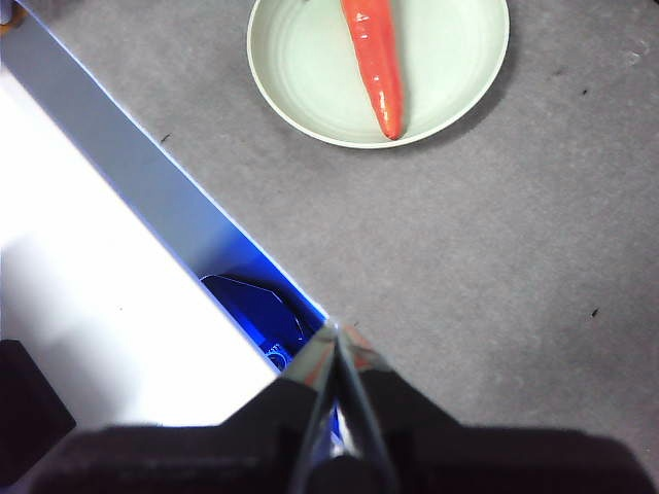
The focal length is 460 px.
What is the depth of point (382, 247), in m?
0.338
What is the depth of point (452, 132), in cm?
35.3
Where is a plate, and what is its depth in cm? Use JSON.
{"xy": [451, 41], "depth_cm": 36.9}
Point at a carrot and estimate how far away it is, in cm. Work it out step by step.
Pixel: (369, 20)
Opposite edges: (360, 71), (397, 64)
Size in the image = √((397 − 360)² + (71 − 64)²) = 38 px
True size ≈ 2.8 cm
Depth = focal length × true size / size in the image = 460 × 2.8 / 38 = 33.9 cm
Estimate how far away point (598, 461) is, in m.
0.054
